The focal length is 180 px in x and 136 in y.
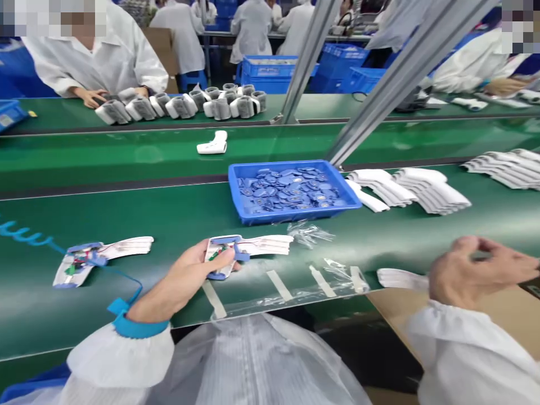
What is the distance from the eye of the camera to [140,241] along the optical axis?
29.6 cm

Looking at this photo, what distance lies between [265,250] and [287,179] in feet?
0.757

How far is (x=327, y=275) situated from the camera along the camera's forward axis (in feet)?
1.143

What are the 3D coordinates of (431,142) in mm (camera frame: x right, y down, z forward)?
(1380, -705, 1827)

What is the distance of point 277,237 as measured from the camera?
303 millimetres

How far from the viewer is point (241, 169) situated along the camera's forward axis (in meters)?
0.416

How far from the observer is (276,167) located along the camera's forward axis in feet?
1.425

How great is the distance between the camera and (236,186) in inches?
13.95

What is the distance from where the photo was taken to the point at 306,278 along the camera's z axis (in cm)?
33.6

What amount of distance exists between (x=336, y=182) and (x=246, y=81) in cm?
181.2

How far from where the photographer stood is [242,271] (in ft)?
1.070

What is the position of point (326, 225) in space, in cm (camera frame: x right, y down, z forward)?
(11.9, 6.7, 41.9)

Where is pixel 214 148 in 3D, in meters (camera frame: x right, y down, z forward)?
(-0.164, -0.214, 0.497)

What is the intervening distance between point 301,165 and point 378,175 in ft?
0.703

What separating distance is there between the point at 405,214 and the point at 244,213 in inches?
16.00

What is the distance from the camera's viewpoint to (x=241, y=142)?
2.647ft
